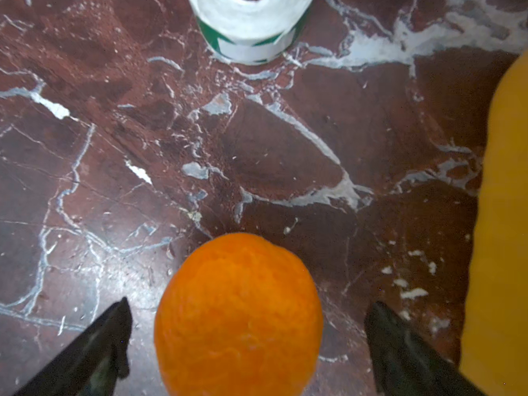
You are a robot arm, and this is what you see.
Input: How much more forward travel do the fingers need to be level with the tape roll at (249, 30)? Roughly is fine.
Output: 51 millimeters
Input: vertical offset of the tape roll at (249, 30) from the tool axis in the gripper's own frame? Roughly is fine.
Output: 85 millimeters up
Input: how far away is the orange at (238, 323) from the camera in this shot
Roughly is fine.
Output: 88 millimeters
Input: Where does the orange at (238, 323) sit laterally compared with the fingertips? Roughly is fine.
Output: 3 millimeters to the left
